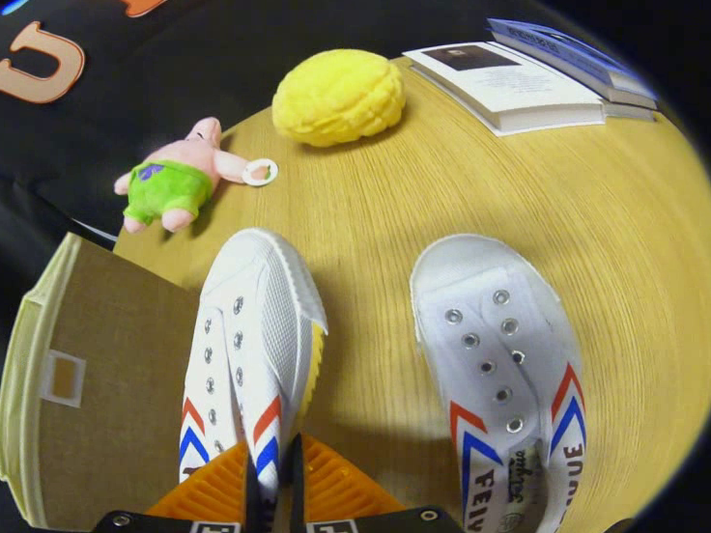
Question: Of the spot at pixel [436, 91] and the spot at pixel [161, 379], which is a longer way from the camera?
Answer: The spot at pixel [436, 91].

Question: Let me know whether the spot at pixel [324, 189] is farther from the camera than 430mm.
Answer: No.

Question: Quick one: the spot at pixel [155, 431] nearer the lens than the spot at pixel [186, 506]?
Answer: No.

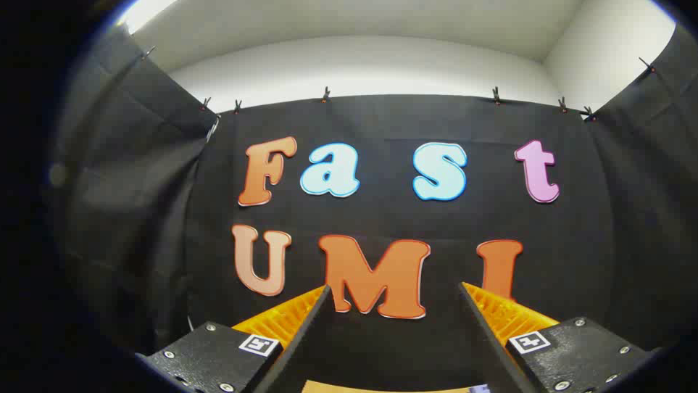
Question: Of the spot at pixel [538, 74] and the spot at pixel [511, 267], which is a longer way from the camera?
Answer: The spot at pixel [538, 74].

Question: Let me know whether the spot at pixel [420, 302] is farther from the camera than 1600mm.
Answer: No.

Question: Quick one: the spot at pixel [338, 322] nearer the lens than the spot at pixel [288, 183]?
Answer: Yes.

